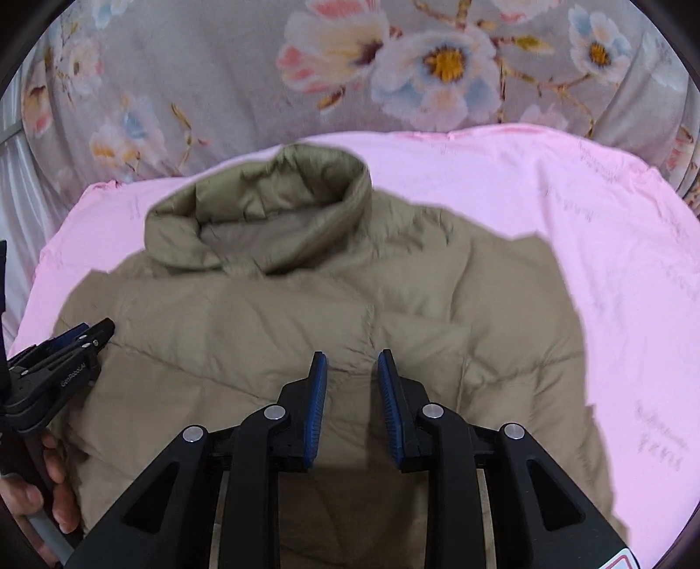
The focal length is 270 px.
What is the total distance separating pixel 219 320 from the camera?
0.473ft

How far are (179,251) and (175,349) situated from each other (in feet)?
0.367

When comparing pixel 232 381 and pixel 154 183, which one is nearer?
pixel 232 381

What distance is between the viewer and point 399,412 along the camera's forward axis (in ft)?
0.256

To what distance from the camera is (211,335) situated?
0.138 meters

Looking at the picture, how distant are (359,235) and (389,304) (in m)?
0.082

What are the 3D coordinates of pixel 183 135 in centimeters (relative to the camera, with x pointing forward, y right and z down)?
(38.6, -33.0, -31.0)

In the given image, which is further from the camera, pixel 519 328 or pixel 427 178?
pixel 427 178

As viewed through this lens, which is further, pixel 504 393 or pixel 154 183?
pixel 154 183

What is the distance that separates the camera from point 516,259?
0.165 m

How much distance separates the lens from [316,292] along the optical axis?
0.161m

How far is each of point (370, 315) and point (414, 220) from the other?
4.32 inches

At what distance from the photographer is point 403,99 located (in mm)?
354

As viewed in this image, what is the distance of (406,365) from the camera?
123 mm

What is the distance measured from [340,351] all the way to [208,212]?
235 millimetres

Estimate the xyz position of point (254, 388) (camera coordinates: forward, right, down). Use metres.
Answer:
(0.120, -0.047, 0.045)

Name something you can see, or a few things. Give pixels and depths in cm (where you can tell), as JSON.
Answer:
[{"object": "hood", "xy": [263, 214], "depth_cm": 27.1}, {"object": "grey floral quilt", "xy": [350, 65], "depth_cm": 30.5}, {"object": "pink sheet", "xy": [612, 272]}]

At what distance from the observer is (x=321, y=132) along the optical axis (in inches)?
16.34
